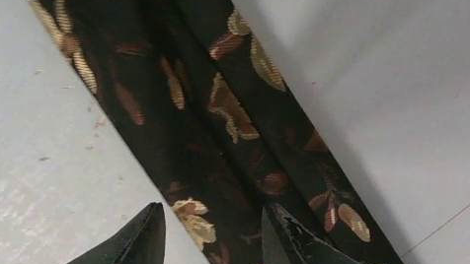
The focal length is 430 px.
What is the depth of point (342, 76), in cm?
15.1
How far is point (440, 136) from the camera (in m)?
0.157
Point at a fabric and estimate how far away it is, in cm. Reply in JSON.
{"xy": [146, 27], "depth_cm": 13.7}
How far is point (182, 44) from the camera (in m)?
0.145
